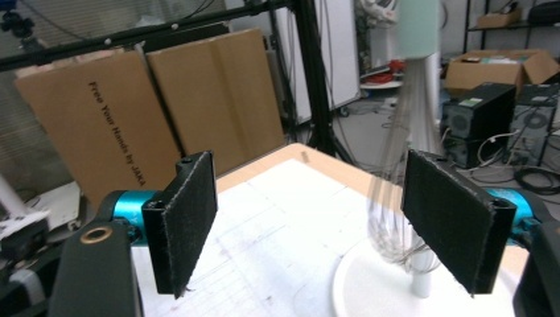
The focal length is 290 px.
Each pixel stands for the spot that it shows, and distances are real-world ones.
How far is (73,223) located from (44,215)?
1888mm

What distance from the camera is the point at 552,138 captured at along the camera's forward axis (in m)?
1.45

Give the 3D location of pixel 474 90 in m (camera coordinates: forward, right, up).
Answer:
(1.560, 1.068, 0.370)

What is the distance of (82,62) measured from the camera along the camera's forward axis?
160.4cm

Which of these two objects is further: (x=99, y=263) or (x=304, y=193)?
(x=304, y=193)

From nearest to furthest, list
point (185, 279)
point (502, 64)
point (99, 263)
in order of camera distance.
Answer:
point (99, 263)
point (185, 279)
point (502, 64)

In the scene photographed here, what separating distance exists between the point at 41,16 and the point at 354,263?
2773mm

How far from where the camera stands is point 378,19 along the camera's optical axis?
2540 millimetres

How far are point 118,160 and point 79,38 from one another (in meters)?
1.15

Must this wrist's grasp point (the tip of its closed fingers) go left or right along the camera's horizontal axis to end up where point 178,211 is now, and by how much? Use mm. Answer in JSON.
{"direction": "left", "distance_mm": 36}

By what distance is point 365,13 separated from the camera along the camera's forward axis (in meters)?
2.59

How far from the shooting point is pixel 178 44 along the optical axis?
1.96m

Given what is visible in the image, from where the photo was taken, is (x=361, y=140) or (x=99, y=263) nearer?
(x=99, y=263)

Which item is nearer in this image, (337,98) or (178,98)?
(178,98)

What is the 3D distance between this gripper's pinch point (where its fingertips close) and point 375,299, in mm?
297

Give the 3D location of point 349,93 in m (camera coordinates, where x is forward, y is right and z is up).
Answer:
(2.551, 0.618, 0.577)

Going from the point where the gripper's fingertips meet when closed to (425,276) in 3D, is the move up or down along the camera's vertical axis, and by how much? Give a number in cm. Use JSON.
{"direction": "down", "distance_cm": 12.4}

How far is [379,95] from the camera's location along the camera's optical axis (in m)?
2.81

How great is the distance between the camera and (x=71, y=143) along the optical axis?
1.70m

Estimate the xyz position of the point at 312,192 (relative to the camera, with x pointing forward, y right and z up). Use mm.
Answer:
(577, 65, -69)

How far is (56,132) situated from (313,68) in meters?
1.50

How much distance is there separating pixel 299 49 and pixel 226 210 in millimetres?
1236

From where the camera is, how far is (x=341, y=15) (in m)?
2.26

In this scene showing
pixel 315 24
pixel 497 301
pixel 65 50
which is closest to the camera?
pixel 497 301

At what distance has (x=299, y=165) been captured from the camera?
680 millimetres

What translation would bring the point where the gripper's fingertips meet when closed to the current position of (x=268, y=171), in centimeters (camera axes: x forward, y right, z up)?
(57.7, -3.5, -2.5)

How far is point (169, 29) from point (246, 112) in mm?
1005
